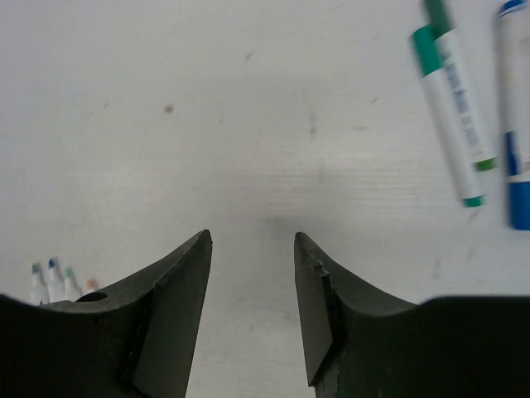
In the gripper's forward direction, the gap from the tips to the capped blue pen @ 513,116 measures 9.5 centimeters.
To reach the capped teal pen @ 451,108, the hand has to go right.
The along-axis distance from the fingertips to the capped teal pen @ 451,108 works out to 10.8 centimeters.
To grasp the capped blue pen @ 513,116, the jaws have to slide right.
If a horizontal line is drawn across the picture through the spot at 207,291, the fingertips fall above it.
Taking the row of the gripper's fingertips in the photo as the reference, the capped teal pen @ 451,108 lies above it.
